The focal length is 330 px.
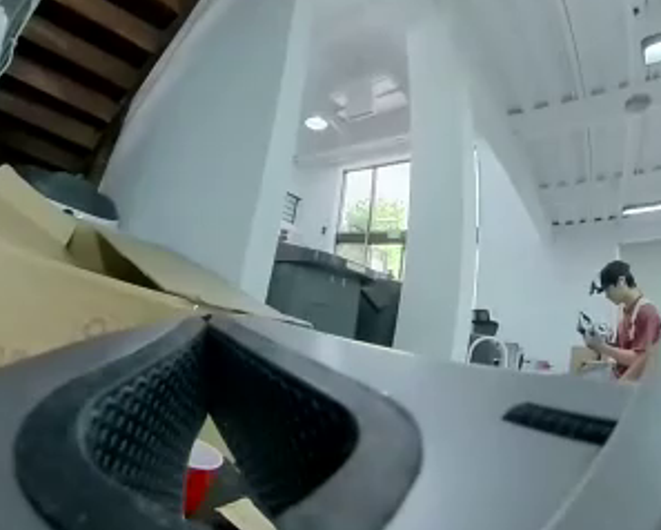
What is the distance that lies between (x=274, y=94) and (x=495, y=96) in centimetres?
243.7

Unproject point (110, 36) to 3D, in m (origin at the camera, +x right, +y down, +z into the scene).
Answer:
(-1.099, -1.183, 1.217)

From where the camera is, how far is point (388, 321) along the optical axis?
172.0cm

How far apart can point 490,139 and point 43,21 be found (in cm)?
333.2

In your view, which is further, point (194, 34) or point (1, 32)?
point (194, 34)

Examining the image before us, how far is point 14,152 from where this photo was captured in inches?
54.92

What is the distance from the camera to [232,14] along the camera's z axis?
1.236 m

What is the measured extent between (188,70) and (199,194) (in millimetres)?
893

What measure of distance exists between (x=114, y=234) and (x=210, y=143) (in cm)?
50.0

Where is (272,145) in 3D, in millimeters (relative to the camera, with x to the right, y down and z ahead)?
(-145, -320, 878)

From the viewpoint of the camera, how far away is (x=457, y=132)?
4.863ft

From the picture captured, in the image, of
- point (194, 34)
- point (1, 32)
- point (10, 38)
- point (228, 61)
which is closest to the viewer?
point (1, 32)

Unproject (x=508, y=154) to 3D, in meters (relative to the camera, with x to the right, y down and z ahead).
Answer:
(1.713, -0.907, 3.146)

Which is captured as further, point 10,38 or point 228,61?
point 228,61

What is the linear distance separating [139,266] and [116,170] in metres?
1.602

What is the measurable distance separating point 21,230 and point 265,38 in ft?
3.322

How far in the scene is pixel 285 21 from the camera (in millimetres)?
953

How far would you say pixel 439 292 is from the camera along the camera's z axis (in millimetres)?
1432

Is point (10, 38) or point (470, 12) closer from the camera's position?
point (10, 38)

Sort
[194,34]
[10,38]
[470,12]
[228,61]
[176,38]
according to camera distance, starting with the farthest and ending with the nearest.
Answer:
[470,12], [194,34], [176,38], [228,61], [10,38]

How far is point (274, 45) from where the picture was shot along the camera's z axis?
0.966 m

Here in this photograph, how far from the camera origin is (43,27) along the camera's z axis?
3.229ft

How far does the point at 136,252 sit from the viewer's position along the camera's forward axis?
67.4cm
